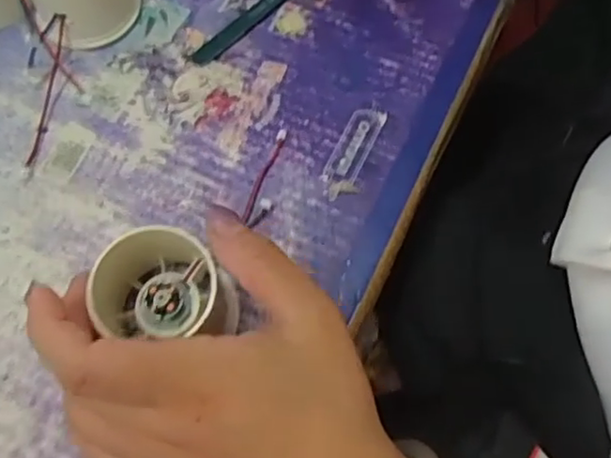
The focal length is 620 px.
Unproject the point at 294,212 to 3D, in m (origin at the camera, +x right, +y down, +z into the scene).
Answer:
(-0.006, -0.008, 0.304)

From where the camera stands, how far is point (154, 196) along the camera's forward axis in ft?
1.01

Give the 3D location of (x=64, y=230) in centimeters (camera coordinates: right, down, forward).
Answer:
(-11.9, 0.0, 30.2)

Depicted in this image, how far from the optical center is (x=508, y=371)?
28.8cm

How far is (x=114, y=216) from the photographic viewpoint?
0.30 meters

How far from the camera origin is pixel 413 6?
1.131 feet

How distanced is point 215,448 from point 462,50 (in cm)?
23.7

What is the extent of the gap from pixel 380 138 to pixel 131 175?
0.13m

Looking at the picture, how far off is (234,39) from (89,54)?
0.259 feet

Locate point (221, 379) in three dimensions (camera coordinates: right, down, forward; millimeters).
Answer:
(-30, 52, 216)

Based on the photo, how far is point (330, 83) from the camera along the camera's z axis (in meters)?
0.33

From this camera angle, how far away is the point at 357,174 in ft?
1.02

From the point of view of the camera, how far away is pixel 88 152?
1.034 feet

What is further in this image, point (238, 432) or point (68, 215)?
point (68, 215)

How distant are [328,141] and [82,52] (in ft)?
0.47

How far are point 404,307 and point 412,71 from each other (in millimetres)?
130

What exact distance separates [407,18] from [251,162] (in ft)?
0.40

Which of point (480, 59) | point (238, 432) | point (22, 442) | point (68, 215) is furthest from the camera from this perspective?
point (480, 59)

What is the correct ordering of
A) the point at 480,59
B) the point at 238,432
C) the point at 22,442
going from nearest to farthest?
the point at 238,432 < the point at 22,442 < the point at 480,59

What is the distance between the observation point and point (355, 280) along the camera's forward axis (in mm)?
293

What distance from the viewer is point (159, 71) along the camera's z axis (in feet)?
1.09

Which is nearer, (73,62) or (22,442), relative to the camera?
(22,442)
